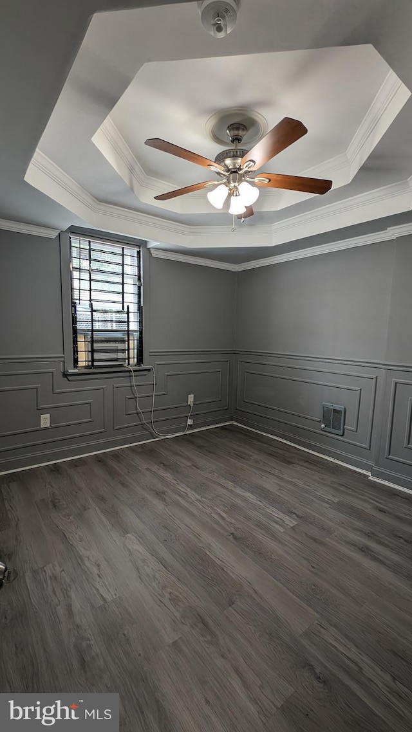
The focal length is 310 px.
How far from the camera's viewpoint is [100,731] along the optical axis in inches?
40.3

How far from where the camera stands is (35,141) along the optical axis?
1507 millimetres

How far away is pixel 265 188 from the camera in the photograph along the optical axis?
273cm

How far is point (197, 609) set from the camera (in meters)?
1.48

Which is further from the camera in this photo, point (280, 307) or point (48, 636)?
point (280, 307)

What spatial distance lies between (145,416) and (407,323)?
2826mm

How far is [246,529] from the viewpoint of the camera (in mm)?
2092

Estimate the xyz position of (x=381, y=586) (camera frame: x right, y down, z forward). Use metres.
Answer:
(0.93, 1.17, 1.63)

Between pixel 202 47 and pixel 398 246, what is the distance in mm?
2269

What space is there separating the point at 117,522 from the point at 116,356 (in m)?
1.82

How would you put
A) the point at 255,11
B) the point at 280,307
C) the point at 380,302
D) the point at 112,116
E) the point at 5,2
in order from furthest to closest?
the point at 280,307, the point at 380,302, the point at 112,116, the point at 255,11, the point at 5,2

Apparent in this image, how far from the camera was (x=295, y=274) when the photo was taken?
3.64 meters

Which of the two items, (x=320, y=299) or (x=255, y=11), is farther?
(x=320, y=299)

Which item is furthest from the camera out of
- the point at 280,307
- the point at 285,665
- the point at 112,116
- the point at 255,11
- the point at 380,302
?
the point at 280,307

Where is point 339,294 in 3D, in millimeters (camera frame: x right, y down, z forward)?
(1381, -742, 3201)

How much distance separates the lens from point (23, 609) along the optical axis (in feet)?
4.77

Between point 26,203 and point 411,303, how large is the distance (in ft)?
10.3

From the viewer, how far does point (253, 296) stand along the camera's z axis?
4.19 meters

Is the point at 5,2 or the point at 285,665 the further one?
the point at 285,665

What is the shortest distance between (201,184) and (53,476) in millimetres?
2635

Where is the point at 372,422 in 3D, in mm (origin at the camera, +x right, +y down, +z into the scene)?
(1588, 544, 2955)

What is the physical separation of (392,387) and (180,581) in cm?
232

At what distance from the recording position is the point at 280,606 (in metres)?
1.51
